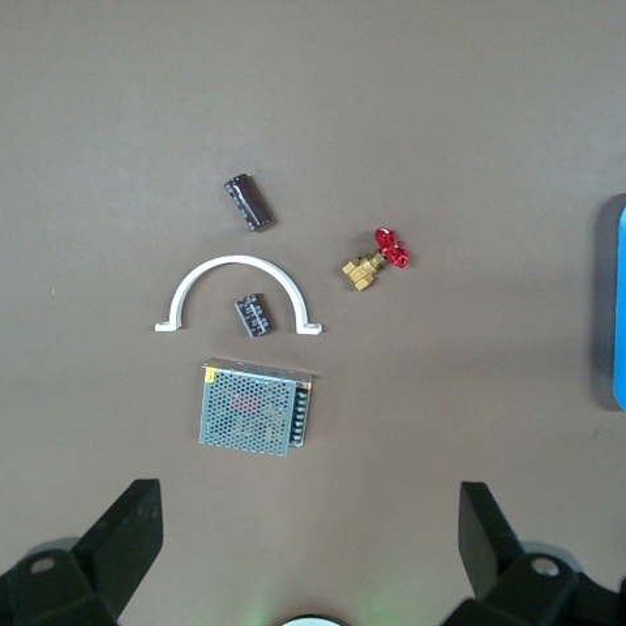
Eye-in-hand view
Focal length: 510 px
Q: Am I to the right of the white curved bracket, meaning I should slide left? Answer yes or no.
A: Yes
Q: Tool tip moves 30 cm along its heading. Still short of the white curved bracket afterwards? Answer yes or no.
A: Yes
